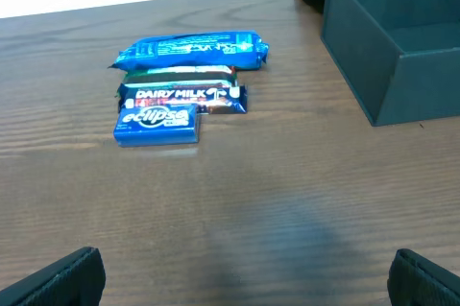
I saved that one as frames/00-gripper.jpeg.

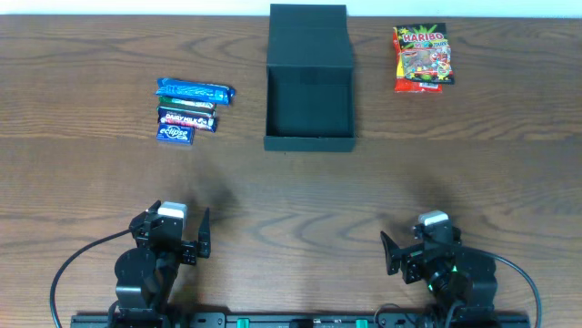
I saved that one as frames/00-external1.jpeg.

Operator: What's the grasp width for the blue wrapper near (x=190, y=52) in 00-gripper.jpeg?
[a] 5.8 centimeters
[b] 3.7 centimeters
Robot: [b]
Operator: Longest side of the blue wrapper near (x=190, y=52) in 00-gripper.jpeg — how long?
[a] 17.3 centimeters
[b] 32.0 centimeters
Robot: [a]
